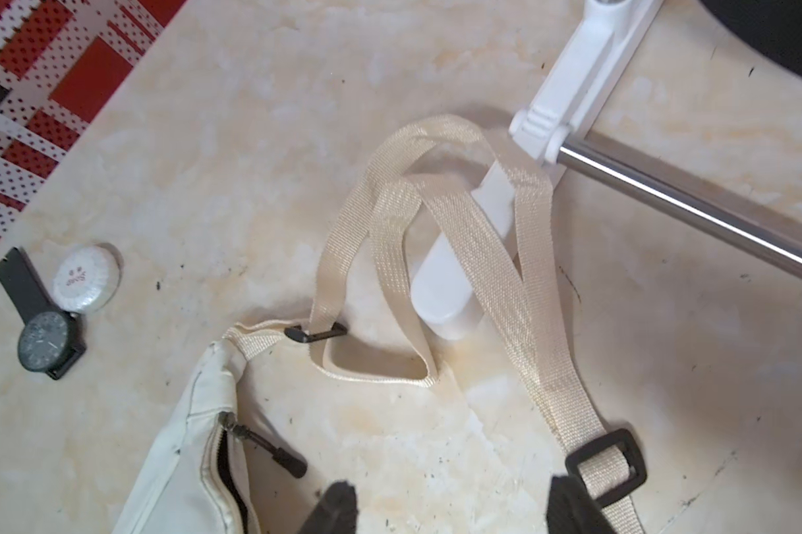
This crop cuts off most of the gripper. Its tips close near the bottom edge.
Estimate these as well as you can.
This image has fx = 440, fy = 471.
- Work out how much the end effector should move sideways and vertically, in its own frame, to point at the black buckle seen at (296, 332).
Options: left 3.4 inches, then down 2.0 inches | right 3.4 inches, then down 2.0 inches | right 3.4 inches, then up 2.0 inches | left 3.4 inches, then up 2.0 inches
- left 3.4 inches, then down 2.0 inches
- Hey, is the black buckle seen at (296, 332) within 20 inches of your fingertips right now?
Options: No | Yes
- Yes
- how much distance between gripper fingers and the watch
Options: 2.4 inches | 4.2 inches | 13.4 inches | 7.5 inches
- 13.4 inches
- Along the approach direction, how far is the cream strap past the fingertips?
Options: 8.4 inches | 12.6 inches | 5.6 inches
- 5.6 inches
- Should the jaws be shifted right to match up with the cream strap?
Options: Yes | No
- Yes
